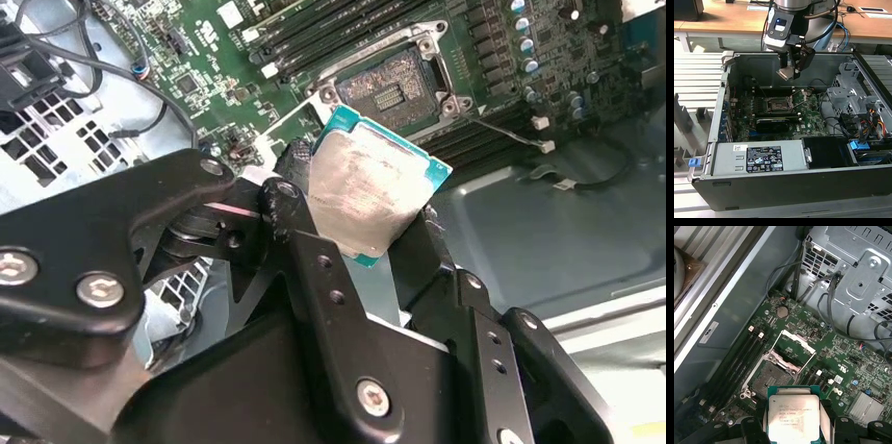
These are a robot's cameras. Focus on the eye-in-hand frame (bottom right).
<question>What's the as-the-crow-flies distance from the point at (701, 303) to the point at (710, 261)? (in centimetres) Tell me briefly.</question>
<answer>Going straight from the point at (701, 303) to the point at (710, 261) covers 23.2 cm.</answer>
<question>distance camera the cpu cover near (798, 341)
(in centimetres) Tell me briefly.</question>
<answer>The cpu cover near (798, 341) has a depth from the camera of 31.7 cm.</answer>
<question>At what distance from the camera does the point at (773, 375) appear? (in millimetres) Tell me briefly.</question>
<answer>The camera sees the point at (773, 375) at a depth of 310 mm.</answer>
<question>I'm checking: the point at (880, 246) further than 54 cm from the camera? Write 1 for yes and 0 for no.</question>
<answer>0</answer>
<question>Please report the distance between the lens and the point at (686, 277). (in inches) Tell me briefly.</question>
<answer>The z-distance from the camera to the point at (686, 277) is 13.7 in.</answer>
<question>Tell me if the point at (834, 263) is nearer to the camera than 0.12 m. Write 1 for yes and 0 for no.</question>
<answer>0</answer>
